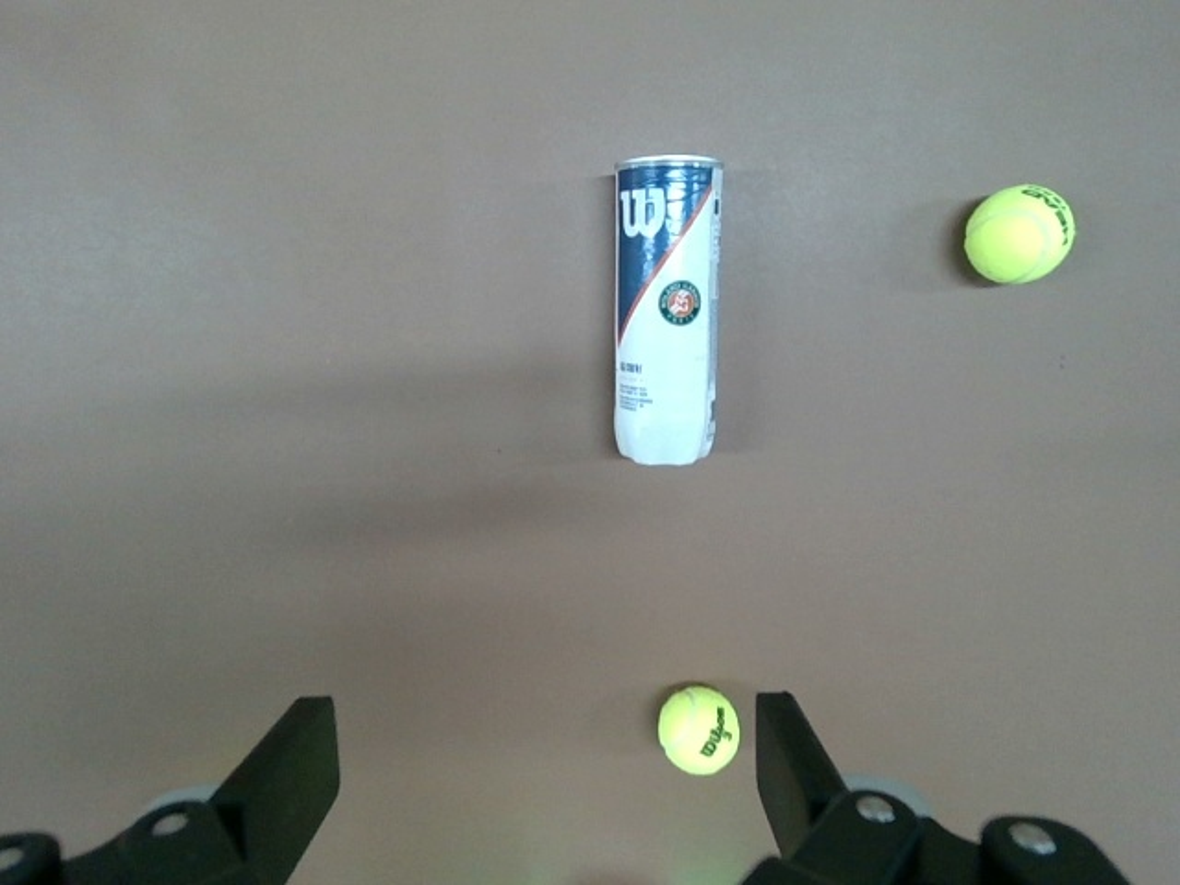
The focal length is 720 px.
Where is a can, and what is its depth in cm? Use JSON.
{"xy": [666, 194], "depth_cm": 46.5}
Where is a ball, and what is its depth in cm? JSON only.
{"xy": [1022, 229], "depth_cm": 47.1}
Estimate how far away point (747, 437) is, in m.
0.573
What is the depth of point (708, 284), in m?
0.493
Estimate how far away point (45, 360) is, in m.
0.577
